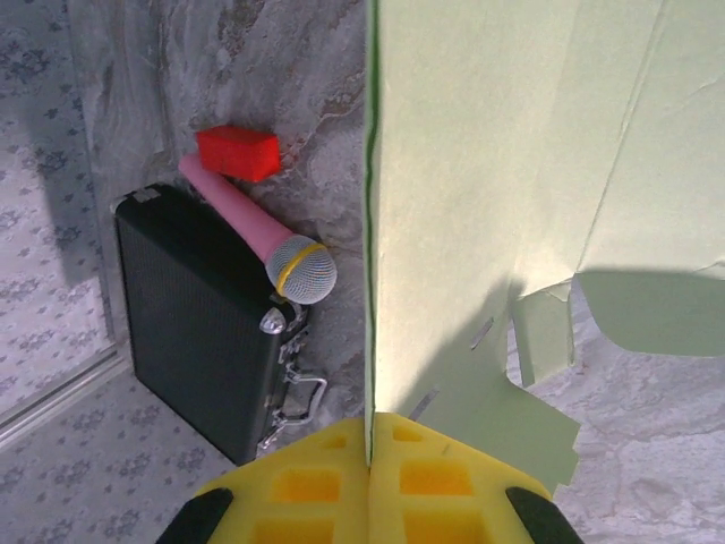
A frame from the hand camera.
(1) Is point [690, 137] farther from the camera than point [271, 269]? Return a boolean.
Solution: False
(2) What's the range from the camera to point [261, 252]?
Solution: It's about 35.8 cm away.
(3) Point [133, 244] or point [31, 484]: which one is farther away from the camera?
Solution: Point [31, 484] sits farther back.
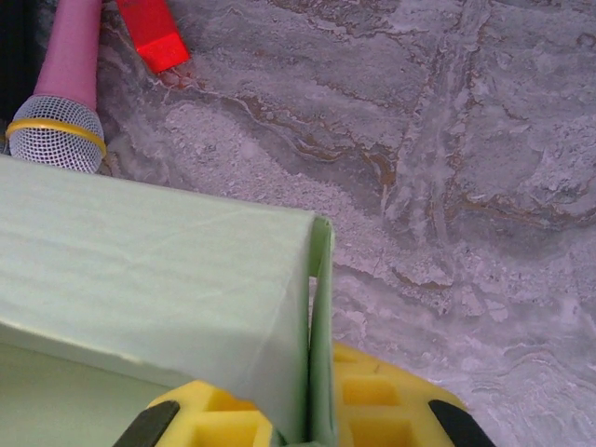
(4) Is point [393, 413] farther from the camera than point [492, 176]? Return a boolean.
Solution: False
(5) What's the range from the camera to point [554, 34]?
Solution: It's about 26.4 cm away.
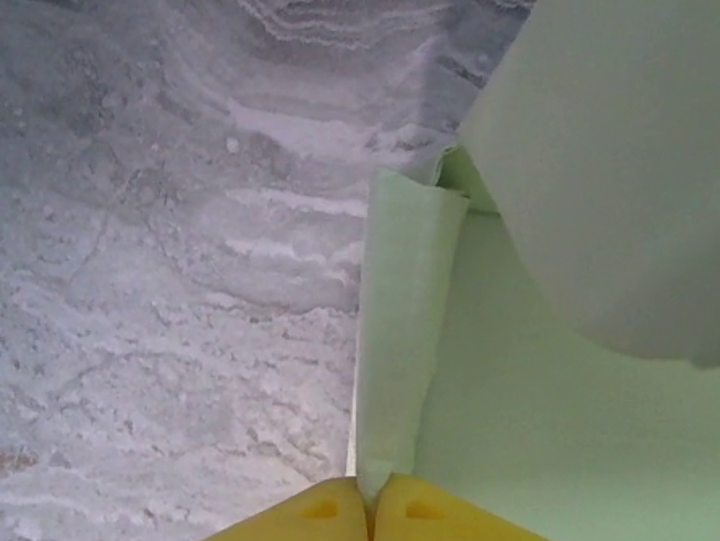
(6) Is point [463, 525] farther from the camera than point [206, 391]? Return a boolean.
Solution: False
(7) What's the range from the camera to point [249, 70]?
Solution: It's about 12.5 cm away.
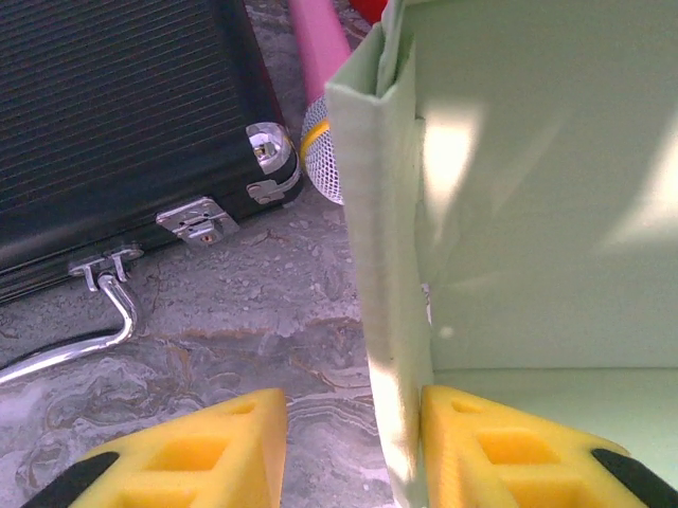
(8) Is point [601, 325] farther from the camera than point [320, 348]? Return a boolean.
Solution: False
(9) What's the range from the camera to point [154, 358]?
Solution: It's about 21.4 cm away.
